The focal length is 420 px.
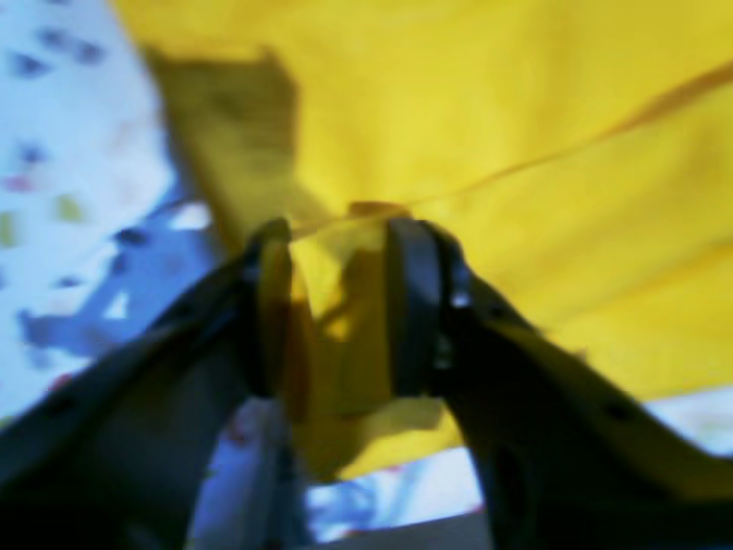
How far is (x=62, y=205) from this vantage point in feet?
0.45

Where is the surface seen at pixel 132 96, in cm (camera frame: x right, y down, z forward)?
(-7.3, -5.6, 12.7)

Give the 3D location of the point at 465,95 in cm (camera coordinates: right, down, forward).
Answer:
(2.9, -5.2, 12.3)

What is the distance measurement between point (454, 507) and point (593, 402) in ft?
0.37

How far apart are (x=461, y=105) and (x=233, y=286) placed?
8.4cm

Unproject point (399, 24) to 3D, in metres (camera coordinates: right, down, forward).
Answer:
(0.009, -0.072, 0.119)

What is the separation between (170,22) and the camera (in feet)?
0.40

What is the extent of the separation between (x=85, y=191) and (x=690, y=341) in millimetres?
206

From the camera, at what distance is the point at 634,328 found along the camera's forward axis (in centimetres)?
14.0

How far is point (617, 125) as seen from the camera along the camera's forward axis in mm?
126

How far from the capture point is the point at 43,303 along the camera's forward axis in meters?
0.14

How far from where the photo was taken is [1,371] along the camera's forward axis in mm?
151

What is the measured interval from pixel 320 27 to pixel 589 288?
113 mm

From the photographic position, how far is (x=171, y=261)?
138mm

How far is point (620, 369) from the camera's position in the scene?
14.1 centimetres

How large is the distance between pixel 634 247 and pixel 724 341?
4.7cm

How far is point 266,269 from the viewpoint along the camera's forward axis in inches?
3.82

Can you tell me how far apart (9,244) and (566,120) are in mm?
188
